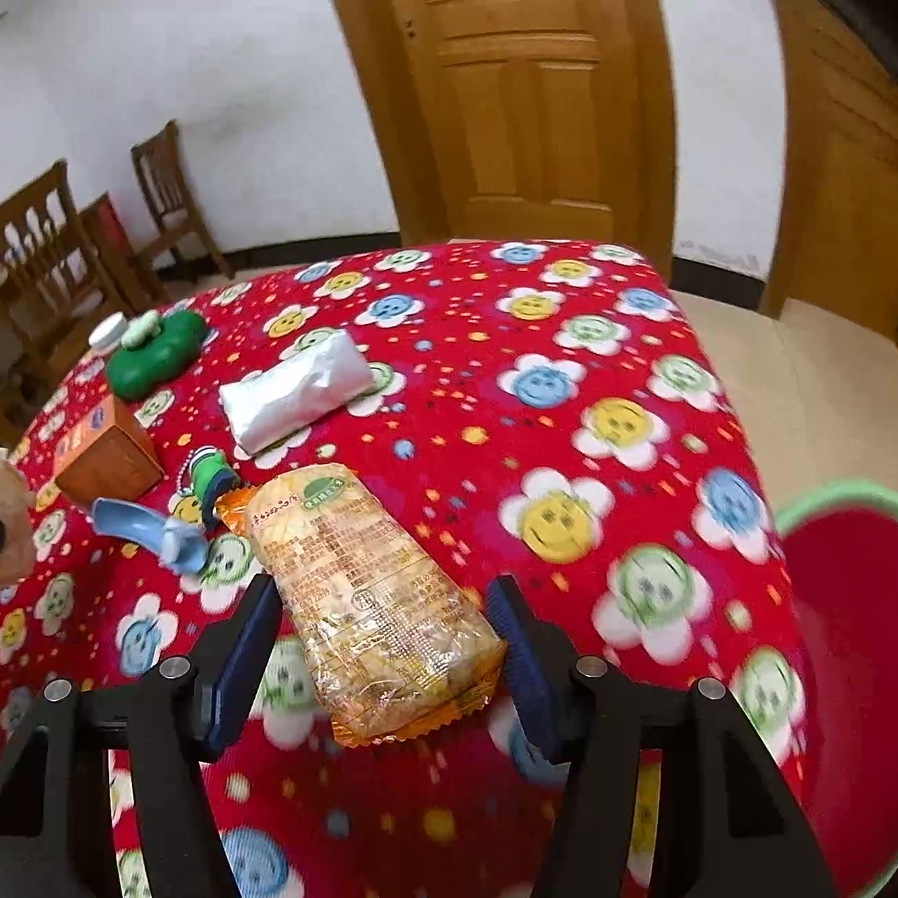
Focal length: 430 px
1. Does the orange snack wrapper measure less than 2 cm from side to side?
Nope.
